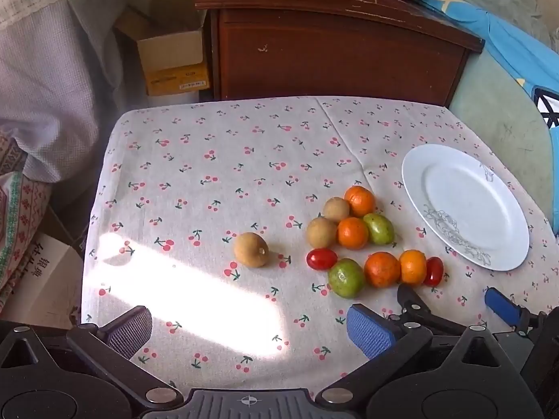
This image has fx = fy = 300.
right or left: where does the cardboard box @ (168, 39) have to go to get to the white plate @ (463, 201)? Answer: right
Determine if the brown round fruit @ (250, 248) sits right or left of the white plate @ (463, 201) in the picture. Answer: left
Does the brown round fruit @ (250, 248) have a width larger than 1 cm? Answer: yes
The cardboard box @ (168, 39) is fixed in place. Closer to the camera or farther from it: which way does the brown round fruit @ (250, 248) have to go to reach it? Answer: farther
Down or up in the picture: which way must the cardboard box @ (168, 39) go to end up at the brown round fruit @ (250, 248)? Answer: down
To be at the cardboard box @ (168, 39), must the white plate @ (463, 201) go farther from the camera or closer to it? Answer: farther
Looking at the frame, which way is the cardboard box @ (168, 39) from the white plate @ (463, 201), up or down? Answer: up
